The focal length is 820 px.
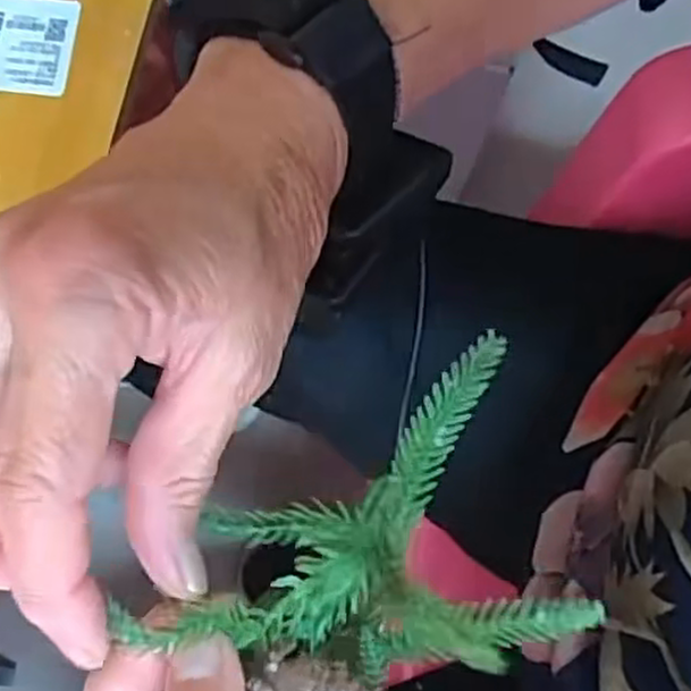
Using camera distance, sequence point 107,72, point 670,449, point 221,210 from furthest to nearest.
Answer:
point 107,72
point 670,449
point 221,210

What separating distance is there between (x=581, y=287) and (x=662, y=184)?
6.2cm

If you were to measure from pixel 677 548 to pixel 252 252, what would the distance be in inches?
6.98

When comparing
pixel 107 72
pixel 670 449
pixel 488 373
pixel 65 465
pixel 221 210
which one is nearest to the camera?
pixel 65 465

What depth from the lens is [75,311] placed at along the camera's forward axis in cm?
15.1

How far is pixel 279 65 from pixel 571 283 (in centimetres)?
27.8

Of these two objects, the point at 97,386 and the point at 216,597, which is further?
the point at 216,597

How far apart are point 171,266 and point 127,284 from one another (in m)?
0.012

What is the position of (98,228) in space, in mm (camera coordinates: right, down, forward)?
(-47, -22, 155)

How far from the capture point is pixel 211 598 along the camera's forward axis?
0.609 ft

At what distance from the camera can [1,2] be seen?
37.0cm

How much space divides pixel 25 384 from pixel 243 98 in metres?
0.087

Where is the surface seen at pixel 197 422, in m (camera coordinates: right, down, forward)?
(-0.034, 0.017, 0.183)

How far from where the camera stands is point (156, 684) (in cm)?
19.1

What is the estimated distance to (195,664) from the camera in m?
0.179

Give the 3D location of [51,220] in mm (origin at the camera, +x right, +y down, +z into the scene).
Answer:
(-58, -25, 158)

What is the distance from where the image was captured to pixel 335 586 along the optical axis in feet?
0.632

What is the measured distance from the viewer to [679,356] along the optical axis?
1.113 ft

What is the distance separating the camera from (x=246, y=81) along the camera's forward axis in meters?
0.197

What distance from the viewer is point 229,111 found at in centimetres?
19.2

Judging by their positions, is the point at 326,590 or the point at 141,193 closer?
the point at 141,193

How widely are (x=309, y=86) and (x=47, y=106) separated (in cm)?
20.9

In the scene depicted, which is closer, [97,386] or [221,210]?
[97,386]
